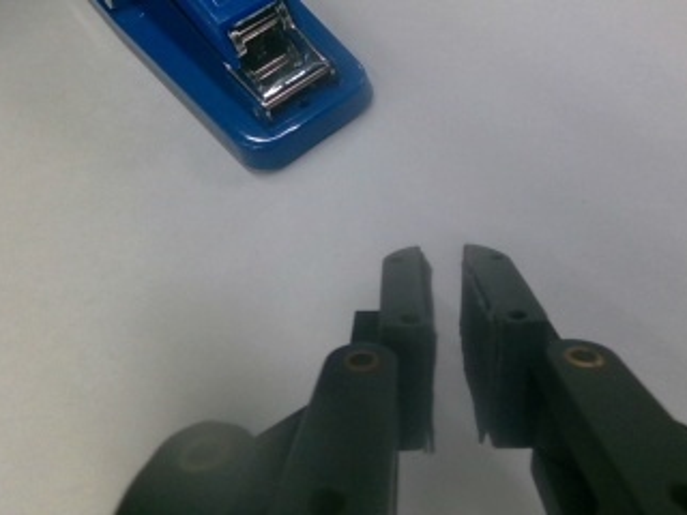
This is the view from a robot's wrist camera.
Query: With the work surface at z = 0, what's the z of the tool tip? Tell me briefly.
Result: The tips are 1.8 centimetres up.
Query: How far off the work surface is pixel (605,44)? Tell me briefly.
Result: Its height is 0.0 centimetres.
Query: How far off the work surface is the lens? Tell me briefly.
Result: The camera is at 12.5 centimetres.
